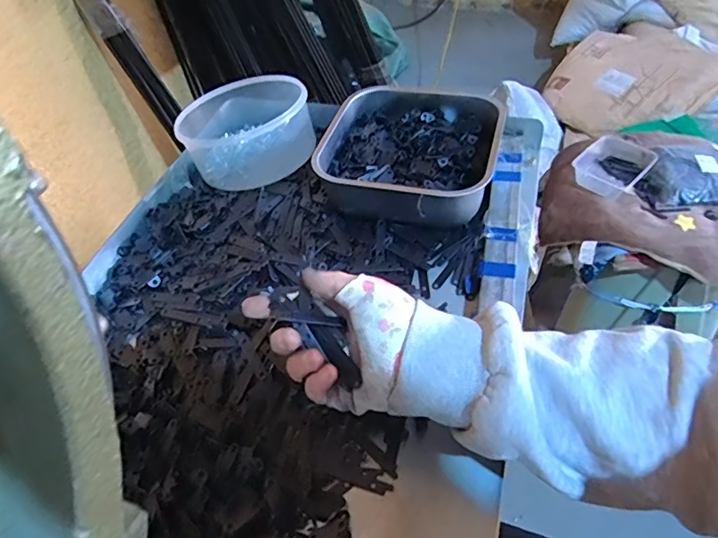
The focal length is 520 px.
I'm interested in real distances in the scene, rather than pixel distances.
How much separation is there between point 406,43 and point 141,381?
2.36m

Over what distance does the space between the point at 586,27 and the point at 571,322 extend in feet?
5.14

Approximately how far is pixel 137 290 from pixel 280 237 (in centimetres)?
14.6

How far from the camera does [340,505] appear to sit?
14.53 inches

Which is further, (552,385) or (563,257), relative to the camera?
(563,257)

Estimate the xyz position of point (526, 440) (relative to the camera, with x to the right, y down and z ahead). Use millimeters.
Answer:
(99, 101, 309)

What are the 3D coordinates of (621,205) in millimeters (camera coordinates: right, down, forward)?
(461, -111, 910)

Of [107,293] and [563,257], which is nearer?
[107,293]

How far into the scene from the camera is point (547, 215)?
964mm

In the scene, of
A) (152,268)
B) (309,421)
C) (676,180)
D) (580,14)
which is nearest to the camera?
(309,421)

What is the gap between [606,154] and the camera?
39.75 inches

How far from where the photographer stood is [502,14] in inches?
96.96

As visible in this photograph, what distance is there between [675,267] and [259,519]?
78.1 cm

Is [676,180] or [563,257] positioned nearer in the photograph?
[676,180]

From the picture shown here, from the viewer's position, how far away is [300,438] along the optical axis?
397 mm

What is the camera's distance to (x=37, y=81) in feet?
3.85

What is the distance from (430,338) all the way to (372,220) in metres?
0.22

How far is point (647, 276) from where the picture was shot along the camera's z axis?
0.89m

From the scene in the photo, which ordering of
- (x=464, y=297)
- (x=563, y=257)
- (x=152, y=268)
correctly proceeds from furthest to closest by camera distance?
(x=563, y=257) > (x=152, y=268) > (x=464, y=297)

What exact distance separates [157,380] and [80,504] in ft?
1.05

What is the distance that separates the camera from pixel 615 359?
0.32m

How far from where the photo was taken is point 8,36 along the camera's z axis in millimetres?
1092

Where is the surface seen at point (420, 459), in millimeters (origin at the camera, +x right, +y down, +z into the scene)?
(45, 139, 384)
